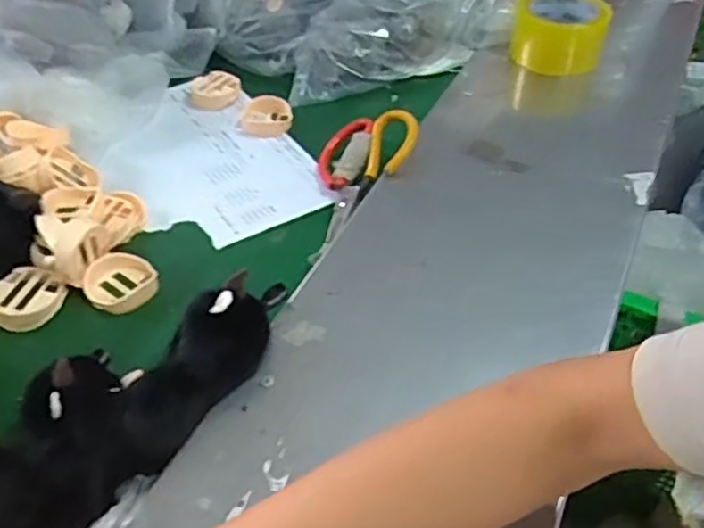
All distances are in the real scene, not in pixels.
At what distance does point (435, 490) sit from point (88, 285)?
1.187ft

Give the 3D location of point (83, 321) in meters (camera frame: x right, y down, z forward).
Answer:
(-0.221, 0.047, 0.574)

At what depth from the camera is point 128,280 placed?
0.596 m

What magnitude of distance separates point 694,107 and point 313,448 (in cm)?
107.4

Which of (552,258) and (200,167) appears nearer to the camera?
(552,258)

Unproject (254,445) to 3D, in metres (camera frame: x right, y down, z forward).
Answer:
(-0.064, 0.120, 0.459)

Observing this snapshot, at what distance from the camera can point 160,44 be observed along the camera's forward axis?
2.719ft

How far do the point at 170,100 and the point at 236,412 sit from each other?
458 mm

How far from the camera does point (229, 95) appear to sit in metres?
0.801

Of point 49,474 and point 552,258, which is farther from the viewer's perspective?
point 552,258

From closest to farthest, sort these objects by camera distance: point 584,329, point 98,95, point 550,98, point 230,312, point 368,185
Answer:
point 230,312 → point 584,329 → point 368,185 → point 98,95 → point 550,98

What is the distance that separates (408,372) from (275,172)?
0.942 feet

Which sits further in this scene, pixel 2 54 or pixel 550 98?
pixel 550 98

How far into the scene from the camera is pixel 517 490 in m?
0.356

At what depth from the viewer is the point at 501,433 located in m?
0.356

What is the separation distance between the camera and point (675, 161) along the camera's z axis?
1.171 m

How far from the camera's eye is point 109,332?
1.879 feet

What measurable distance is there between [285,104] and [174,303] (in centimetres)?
29.6

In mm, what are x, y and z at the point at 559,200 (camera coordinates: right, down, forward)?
(191, -59, 633)

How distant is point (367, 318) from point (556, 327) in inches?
5.96

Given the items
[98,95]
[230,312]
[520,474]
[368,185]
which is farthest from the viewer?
[98,95]

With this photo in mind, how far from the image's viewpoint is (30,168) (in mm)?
659

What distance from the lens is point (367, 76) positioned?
0.828m
